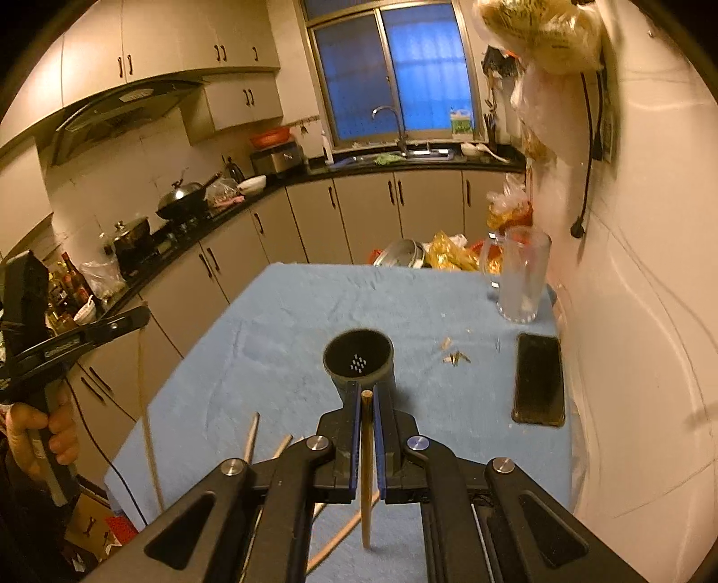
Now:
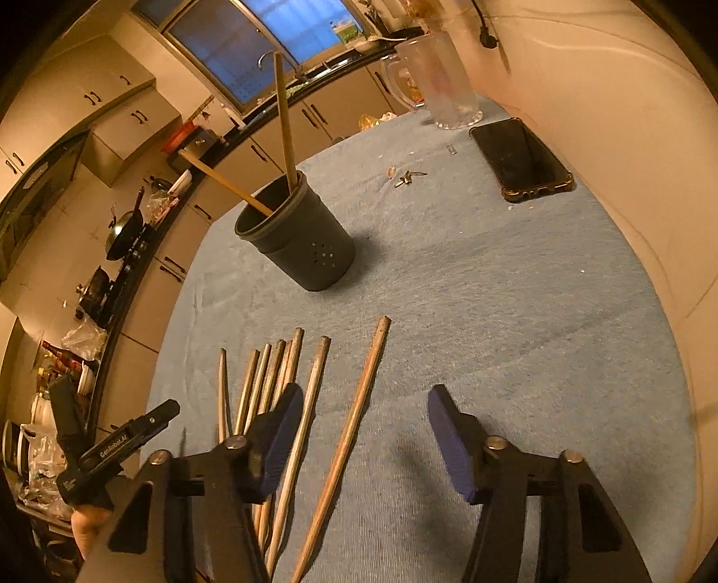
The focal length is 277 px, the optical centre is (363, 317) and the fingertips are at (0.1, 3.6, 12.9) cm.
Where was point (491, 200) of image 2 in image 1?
[502, 412]
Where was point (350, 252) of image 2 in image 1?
[390, 401]
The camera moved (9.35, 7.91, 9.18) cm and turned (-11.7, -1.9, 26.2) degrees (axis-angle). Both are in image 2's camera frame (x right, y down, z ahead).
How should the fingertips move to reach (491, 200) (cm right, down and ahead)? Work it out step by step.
In image 1: (502, 412)
Lens distortion: too large to triangulate
Depth by eye ≈ 22.7 cm
Right of the camera ≈ 12.2 cm
Down from the camera ≈ -11.2 cm
From the fingertips = (right, down, depth) − fingertips = (12.2, -11.2, 22.7) − (0.1, 3.6, 12.9) = (12.1, -14.8, 9.8) cm
Between the fingers? no
